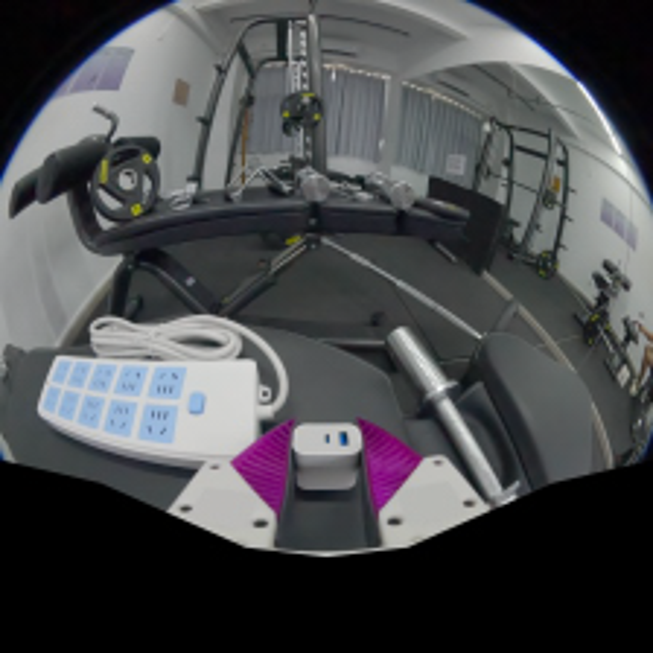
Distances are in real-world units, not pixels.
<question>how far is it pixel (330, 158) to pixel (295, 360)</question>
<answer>4.42 m</answer>
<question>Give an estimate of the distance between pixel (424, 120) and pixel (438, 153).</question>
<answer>0.72 m</answer>
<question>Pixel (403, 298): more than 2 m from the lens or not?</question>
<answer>Nope</answer>
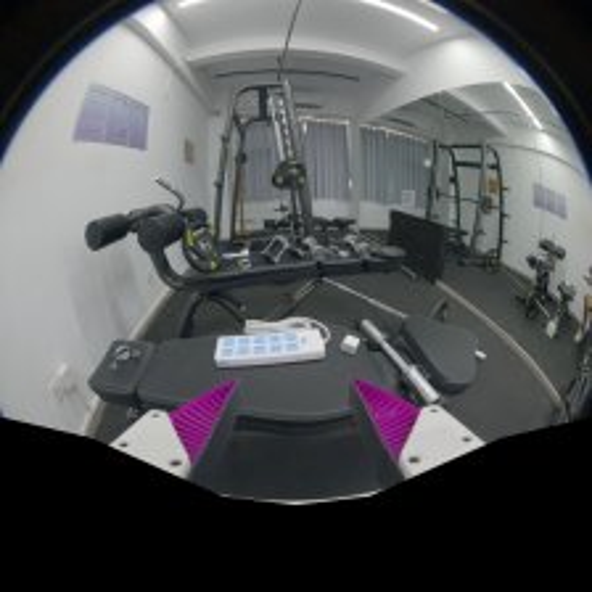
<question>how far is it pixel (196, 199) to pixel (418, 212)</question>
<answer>4.94 m</answer>
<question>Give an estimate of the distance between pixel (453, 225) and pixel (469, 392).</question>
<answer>5.21 m</answer>
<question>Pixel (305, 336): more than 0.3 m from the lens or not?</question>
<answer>Yep</answer>
